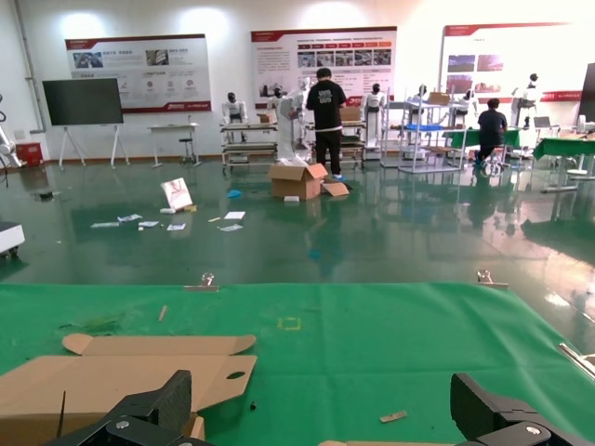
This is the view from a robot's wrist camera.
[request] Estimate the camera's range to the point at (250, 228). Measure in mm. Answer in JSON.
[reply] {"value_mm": 3883}
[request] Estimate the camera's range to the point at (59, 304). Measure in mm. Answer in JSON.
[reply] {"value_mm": 716}
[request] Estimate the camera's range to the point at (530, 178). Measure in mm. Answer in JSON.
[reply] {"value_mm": 6032}
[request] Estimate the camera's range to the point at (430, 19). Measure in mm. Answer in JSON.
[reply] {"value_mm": 6768}
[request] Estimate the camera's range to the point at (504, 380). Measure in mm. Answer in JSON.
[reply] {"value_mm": 485}
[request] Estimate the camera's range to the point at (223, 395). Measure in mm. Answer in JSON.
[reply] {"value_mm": 410}
